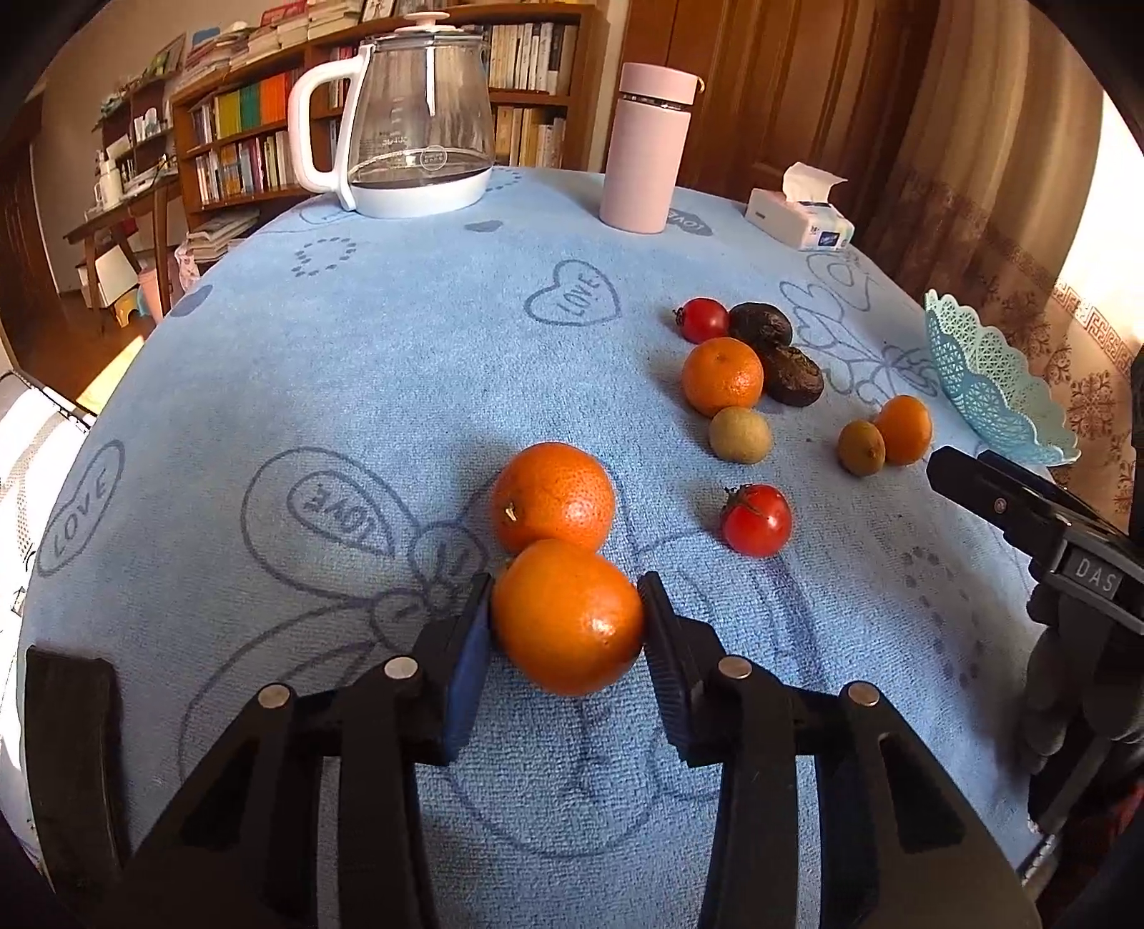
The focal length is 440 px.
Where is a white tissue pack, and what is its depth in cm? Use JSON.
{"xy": [800, 217], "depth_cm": 39.1}
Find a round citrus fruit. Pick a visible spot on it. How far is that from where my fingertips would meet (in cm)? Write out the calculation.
Where the fingertips would meet: pixel (567, 586), depth ≈ 13.1 cm
Round citrus fruit: pixel (554, 492), depth ≈ 12.7 cm
Forward = object depth - fingertip depth = 12.7 - 13.1 = -0.4 cm
Right of the fingertips ≈ -0.4 cm
Down from the fingertips ≈ -2.9 cm
Straight-line distance = √(forward² + right² + down²) = √((-0.4)² + (-0.4)² + (-2.9)²) = 3.0 cm
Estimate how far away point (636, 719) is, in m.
0.11
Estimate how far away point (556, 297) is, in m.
0.26
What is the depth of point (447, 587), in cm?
13.4
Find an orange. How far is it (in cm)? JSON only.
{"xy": [565, 611], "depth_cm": 9.7}
